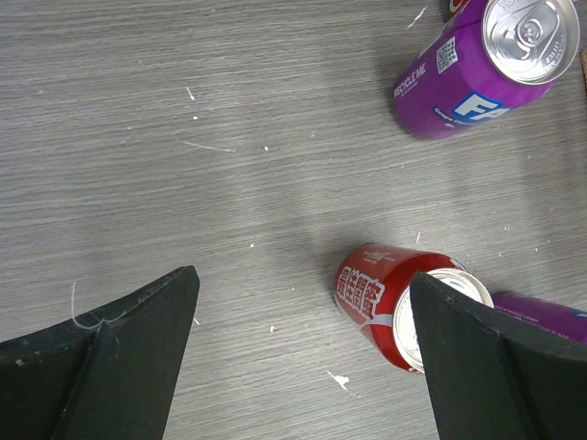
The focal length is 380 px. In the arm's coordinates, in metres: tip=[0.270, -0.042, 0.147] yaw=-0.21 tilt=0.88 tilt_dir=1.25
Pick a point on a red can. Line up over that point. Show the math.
Red can: pixel (381, 292)
Spot straight below the gripper: (279, 255)
Gap right in the picture ≈ 0.045 m
Gap up in the picture ≈ -0.013 m
Picture right, in the arm's axes = (cos(yaw), sin(yaw)) = (cos(-0.21), sin(-0.21)) = (0.978, -0.208)
Picture up, in the arm's axes = (-sin(yaw), cos(yaw)) = (0.208, 0.978)
Move = gap right * picture right + gap up * picture up = 0.045 * (0.978, -0.208) + (-0.013) * (0.208, 0.978) = (0.041, -0.022) m
New position = tip + move = (0.270, -0.042) + (0.041, -0.022) = (0.311, -0.064) m
Length of the move = sqrt(0.041^2 + (-0.022)^2) = 0.047 m
Already lined up (within 0.02 m)? 0.047 >= 0.02, so no
